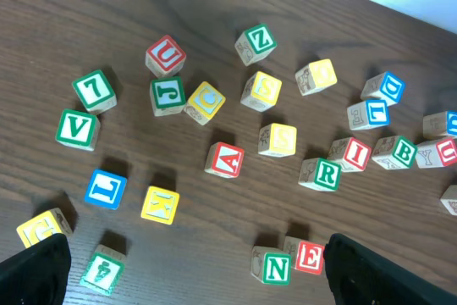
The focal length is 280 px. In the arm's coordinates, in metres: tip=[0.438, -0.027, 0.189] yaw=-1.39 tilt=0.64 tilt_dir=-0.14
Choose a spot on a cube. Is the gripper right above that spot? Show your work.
Cube: at (316, 75)
Spot straight below the gripper: (152, 214)
Error right in the image ≈ 0.177 m
Error up in the image ≈ 0.153 m
Image right, in the arm's axes = (cos(yaw), sin(yaw)) = (cos(-1.39), sin(-1.39)) = (0.180, -0.984)
Image up, in the arm's axes = (-sin(yaw), cos(yaw)) = (0.984, 0.180)
Move = error right * image right + error up * image up = 0.177 * (0.180, -0.984) + 0.153 * (0.984, 0.180) = (0.182, -0.147) m
Target = tip + move = (0.438, -0.027) + (0.182, -0.147) = (0.620, -0.174) m
Length of the move = sqrt(0.182^2 + (-0.147)^2) = 0.234 m
Lined up (within 0.02 m)? 0.234 >= 0.02, so no
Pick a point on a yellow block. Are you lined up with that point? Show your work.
Yellow block: at (162, 199)
Spot straight below the gripper: (152, 214)
Error right in the image ≈ 0.009 m
Error up in the image ≈ 0.015 m
Image right, in the arm's axes = (cos(yaw), sin(yaw)) = (cos(-1.39), sin(-1.39)) = (0.180, -0.984)
Image up, in the arm's axes = (-sin(yaw), cos(yaw)) = (0.984, 0.180)
Move = error right * image right + error up * image up = 0.009 * (0.180, -0.984) + 0.015 * (0.984, 0.180) = (0.016, -0.006) m
Target = tip + move = (0.438, -0.027) + (0.016, -0.006) = (0.454, -0.033) m
Length of the move = sqrt(0.016^2 + (-0.006)^2) = 0.017 m
Lined up (within 0.02 m)? 0.017 < 0.02, so yes
